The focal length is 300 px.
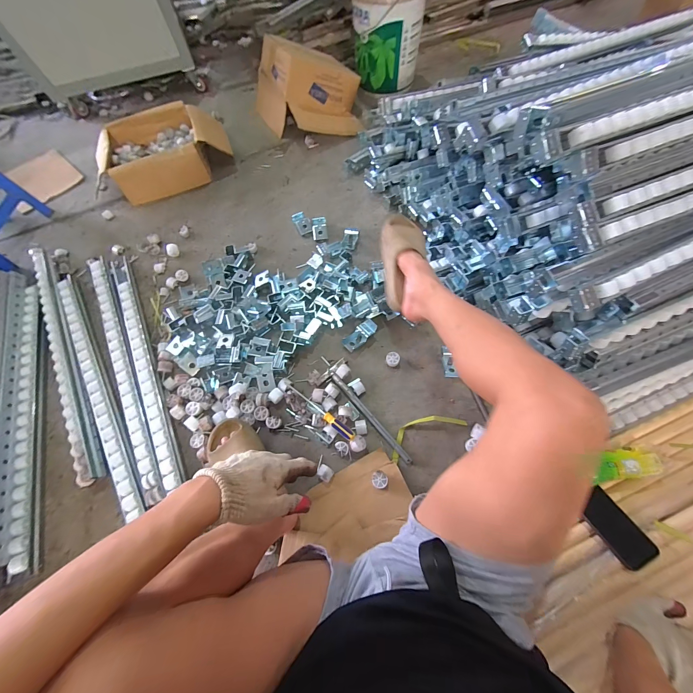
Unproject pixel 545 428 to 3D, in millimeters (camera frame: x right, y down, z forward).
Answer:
(236, 97, 353)

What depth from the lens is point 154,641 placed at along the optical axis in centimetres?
25.2

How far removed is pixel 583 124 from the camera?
516 mm

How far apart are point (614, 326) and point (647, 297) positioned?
0.227 ft

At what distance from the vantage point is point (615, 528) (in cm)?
58.4

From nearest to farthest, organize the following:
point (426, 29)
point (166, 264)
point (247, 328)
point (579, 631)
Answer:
point (579, 631) < point (247, 328) < point (166, 264) < point (426, 29)

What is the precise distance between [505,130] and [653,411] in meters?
0.714

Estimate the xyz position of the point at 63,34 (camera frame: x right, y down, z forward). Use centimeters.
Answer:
(-109.3, -120.2, 114.7)

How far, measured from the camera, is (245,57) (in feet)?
5.152

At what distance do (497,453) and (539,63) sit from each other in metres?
1.246

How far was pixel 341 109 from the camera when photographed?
1249mm

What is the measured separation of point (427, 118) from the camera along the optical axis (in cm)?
91.7

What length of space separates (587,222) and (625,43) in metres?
1.033

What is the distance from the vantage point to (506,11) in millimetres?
1700

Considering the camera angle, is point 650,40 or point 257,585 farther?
point 650,40

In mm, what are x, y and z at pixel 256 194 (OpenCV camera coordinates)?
(-345, -581, 1139)

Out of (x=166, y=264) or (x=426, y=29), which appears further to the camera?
(x=426, y=29)

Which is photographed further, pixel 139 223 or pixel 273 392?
pixel 139 223

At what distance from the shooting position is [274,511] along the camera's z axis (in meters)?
0.363

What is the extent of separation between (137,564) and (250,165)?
4.377ft

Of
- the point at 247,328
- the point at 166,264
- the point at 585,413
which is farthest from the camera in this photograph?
the point at 166,264

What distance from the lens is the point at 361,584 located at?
43.8 cm

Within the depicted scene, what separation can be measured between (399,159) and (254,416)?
39.63 inches
